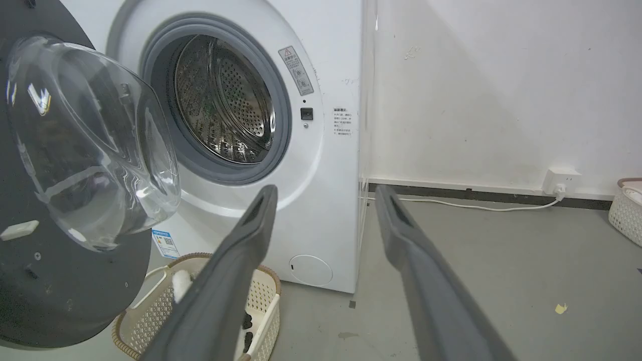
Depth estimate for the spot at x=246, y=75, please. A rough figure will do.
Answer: 0.77 m
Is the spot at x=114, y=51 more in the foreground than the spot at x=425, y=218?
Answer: yes
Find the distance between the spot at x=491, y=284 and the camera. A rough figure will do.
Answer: 0.65 m
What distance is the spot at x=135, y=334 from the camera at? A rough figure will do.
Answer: 0.48 m
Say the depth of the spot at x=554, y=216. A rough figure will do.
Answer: 0.86 m
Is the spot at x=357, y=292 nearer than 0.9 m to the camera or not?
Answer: yes
